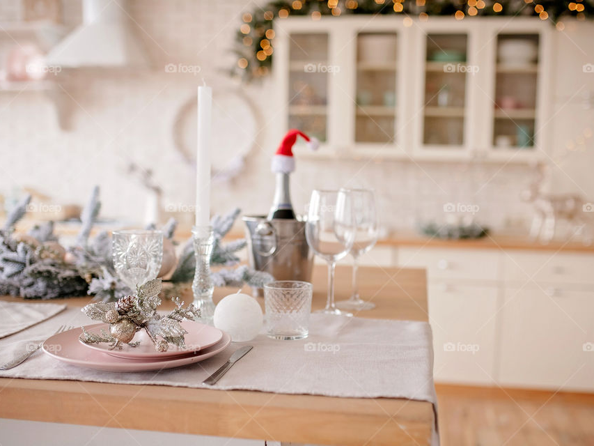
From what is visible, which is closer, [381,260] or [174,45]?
[381,260]

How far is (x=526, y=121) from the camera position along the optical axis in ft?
9.38

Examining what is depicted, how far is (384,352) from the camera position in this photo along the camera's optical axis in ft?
2.62

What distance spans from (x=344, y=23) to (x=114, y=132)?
5.08 ft

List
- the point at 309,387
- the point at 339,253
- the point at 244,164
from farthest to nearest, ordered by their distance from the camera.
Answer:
the point at 244,164, the point at 339,253, the point at 309,387

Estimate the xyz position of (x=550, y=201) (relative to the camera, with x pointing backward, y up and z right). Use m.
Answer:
(-2.80, 0.11, 1.29)

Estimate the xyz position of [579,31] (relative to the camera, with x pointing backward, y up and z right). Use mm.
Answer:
(-2772, 966, 1423)

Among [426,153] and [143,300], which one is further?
[426,153]

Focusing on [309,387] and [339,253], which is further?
[339,253]

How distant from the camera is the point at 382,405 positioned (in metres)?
0.62

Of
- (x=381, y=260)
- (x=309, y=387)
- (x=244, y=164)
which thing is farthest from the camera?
(x=244, y=164)

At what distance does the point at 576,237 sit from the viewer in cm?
284

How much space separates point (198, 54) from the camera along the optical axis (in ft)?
10.9

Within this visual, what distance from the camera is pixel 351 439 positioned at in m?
0.60

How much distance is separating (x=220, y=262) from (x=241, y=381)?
526 millimetres

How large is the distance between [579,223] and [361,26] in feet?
5.01

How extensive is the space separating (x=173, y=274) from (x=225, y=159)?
88.3 inches

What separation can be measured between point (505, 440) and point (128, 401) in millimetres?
1969

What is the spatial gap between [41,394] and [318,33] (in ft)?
8.56

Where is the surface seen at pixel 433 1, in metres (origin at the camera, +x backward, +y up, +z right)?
(-2.95, 1.18, 0.73)

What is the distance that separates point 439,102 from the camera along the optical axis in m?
2.90

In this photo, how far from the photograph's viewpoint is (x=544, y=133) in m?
2.81

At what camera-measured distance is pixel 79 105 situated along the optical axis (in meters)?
3.48
